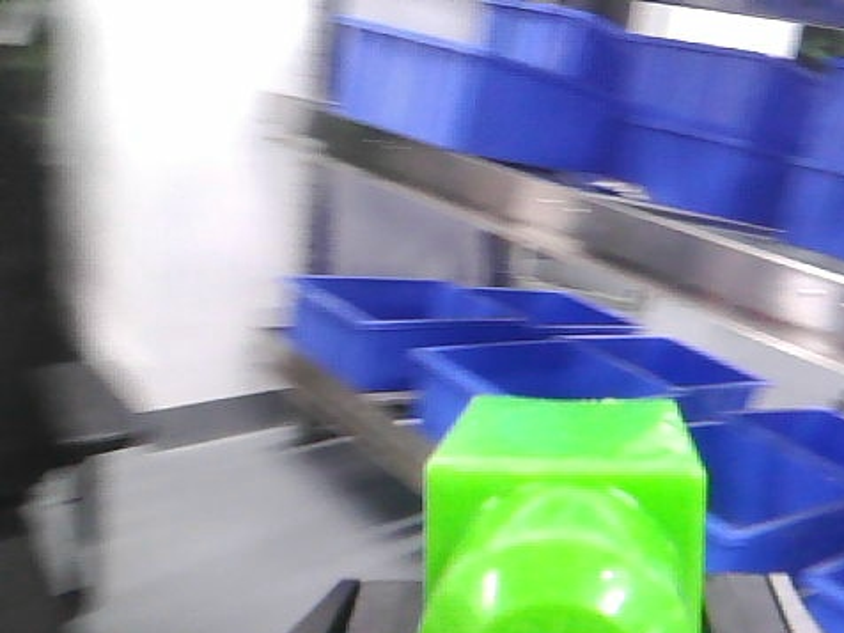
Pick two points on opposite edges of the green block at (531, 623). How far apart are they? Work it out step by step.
True size ≈ 2.8 cm
Edge pixels: (421, 621), (701, 627)
Size in the image = √((701 - 421)² + (627 - 621)²) = 280 px
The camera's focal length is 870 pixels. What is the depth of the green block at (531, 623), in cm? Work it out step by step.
Depth = focal length × true size / size in the image = 870 × 2.8 / 280 = 8.7 cm
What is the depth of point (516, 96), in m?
1.525
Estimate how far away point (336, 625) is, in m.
0.101
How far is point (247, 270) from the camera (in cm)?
202.3
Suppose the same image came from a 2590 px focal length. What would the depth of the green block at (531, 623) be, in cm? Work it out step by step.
Depth = focal length × true size / size in the image = 2590 × 2.8 / 280 = 25.9 cm
